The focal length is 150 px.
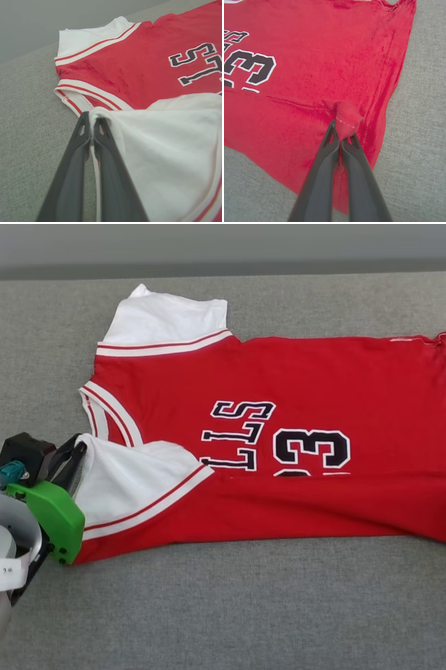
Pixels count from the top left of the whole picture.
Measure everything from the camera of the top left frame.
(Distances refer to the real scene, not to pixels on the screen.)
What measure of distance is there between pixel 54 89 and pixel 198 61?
190 millimetres

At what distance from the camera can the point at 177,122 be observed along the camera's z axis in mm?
131

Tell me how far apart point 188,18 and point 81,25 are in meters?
0.352

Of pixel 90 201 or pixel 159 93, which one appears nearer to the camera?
pixel 90 201

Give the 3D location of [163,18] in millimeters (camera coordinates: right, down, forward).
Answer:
(85, -153, 255)

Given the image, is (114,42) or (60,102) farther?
(114,42)

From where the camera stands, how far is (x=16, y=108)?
182 mm

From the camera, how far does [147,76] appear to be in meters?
0.196

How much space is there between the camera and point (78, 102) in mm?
171

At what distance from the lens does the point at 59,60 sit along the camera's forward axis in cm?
21.0

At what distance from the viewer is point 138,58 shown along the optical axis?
214 millimetres

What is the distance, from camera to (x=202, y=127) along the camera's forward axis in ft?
0.436

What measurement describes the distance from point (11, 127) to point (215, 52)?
279 millimetres

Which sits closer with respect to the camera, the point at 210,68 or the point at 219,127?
the point at 219,127

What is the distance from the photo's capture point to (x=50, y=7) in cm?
41.4

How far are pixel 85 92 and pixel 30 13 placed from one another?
1.341 feet

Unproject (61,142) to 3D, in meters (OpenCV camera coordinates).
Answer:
(-0.052, 0.034, 0.155)

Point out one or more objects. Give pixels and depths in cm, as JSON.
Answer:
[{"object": "sleeve", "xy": [166, 145], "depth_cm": 12.7}]
